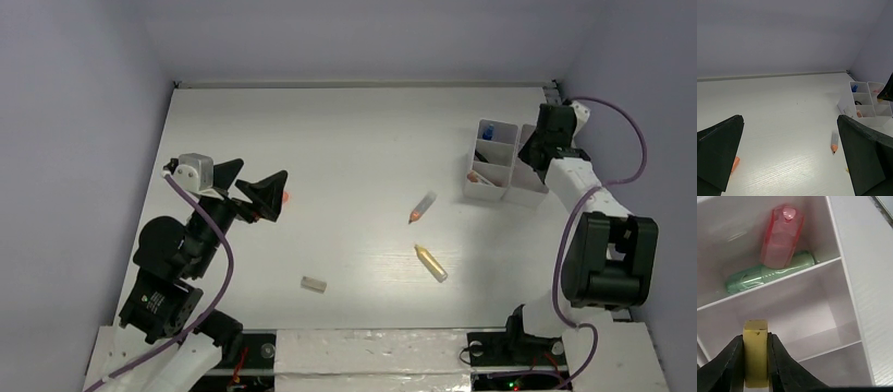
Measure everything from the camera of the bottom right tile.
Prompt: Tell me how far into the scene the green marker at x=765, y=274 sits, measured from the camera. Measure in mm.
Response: 244 millimeters

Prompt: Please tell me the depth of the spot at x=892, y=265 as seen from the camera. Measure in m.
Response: 0.259 meters

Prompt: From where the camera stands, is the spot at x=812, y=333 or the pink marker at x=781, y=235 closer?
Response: the pink marker at x=781, y=235

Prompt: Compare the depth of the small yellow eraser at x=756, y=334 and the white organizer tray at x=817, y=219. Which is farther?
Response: the white organizer tray

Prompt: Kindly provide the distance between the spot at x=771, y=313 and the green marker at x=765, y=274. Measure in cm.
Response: 3.9 centimeters

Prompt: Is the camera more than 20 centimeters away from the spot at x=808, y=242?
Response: yes

